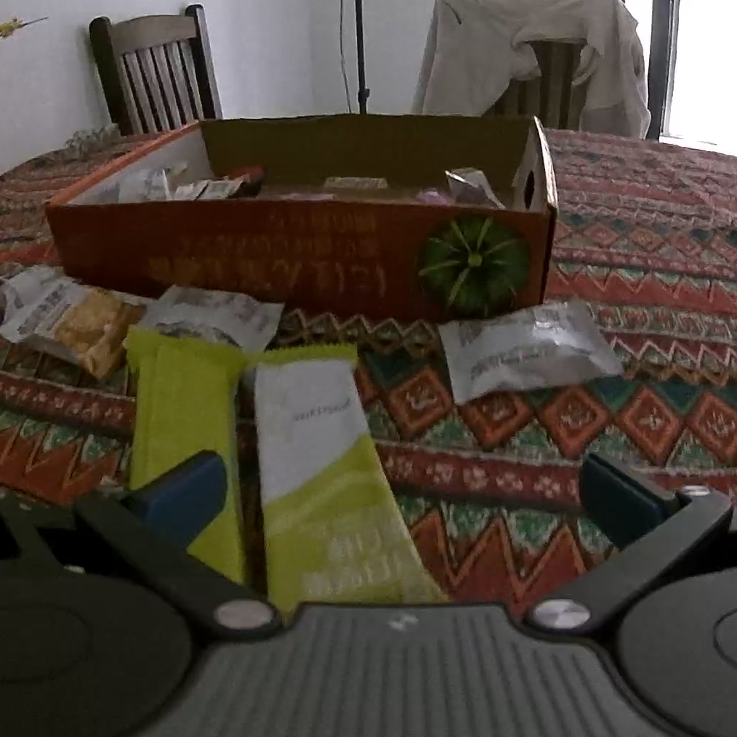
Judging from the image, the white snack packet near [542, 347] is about 7.8 cm long.
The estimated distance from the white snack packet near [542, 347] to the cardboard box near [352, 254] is 11.0 cm.
